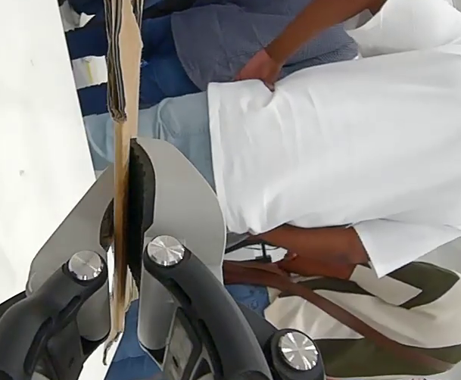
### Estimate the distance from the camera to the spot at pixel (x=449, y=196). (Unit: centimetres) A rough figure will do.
89 centimeters

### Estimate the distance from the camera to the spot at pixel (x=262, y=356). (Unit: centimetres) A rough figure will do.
7 centimeters

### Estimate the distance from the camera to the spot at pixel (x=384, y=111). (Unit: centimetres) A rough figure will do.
84 centimeters

